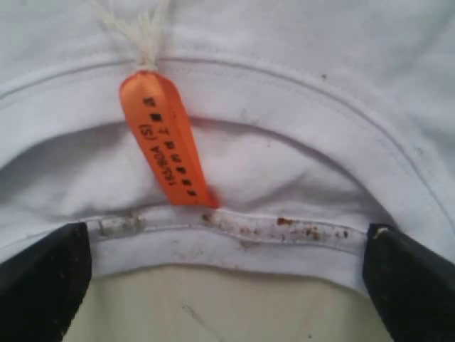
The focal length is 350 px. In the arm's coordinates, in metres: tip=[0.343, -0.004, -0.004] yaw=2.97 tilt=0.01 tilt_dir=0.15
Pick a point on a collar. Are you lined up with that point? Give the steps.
Collar: pixel (298, 242)
Going straight down, the gripper lands at: (231, 231)
Offset right in the picture ≈ 0.026 m
Offset up in the picture ≈ -0.005 m
Picture right, in the arm's axes = (cos(yaw), sin(yaw)) = (cos(2.97), sin(2.97)) = (-0.985, 0.171)
Picture up, in the arm's axes = (-sin(yaw), cos(yaw)) = (-0.171, -0.985)
Move = offset right × picture right + offset up × picture up = 0.026 × (-0.985, 0.171) + (-0.005) × (-0.171, -0.985) = (-0.025, 0.009) m
New position = tip + move = (0.343, -0.004) + (-0.025, 0.009) = (0.318, 0.005) m
Length of the move = √((-0.025)² + 0.009²) = 0.027 m
Lined up (within 0.02 m)? 0.027 ≥ 0.02, so no
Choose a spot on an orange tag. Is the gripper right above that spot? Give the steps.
Orange tag: pixel (167, 142)
Going straight down, the gripper lands at: (231, 231)
Offset right in the picture ≈ -0.020 m
Offset up in the picture ≈ 0.037 m
Picture right, in the arm's axes = (cos(yaw), sin(yaw)) = (cos(2.97), sin(2.97)) = (-0.985, 0.171)
Picture up, in the arm's axes = (-sin(yaw), cos(yaw)) = (-0.171, -0.985)
Move = offset right × picture right + offset up × picture up = -0.020 × (-0.985, 0.171) + 0.037 × (-0.171, -0.985) = (0.013, -0.040) m
New position = tip + move = (0.343, -0.004) + (0.013, -0.040) = (0.356, -0.044) m
Length of the move = √(0.013² + (-0.040)²) = 0.042 m
Lined up (within 0.02 m)? 0.042 ≥ 0.02, so no
